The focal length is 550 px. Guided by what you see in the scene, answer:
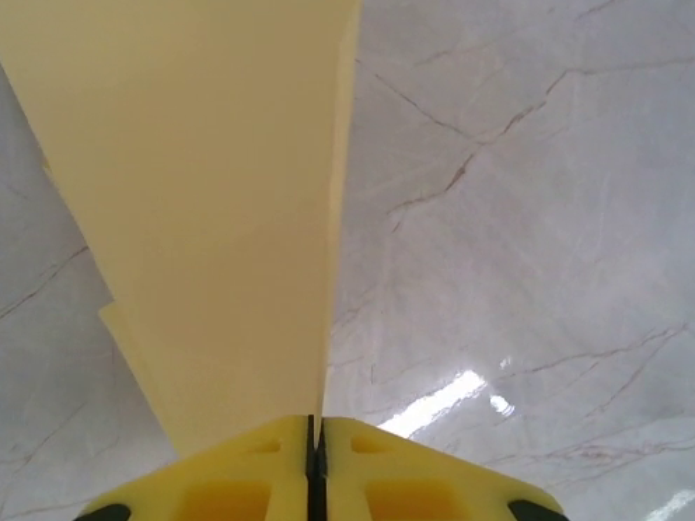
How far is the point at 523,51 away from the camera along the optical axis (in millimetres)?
154

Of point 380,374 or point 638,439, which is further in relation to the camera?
point 638,439

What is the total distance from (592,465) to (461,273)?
0.071m

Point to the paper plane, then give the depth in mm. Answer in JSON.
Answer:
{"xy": [195, 151], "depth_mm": 130}

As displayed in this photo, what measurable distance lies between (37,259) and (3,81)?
1.57 inches

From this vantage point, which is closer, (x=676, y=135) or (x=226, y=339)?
(x=226, y=339)

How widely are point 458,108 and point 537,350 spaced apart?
71 millimetres

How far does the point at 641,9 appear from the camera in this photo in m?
0.165

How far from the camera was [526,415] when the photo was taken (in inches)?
6.28

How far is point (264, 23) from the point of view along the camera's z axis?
134 mm

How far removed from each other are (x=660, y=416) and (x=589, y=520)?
0.038m

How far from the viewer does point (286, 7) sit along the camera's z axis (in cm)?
13.5

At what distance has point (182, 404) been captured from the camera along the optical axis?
0.130 meters

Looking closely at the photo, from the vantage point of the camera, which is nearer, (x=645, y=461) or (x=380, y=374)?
(x=380, y=374)

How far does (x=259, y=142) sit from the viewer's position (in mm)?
135

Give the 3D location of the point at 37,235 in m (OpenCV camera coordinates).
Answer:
(-0.069, -0.005, 0.118)

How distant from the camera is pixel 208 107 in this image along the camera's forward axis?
13.0cm

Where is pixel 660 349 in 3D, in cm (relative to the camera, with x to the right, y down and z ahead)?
(9.5, 2.7, 17.3)
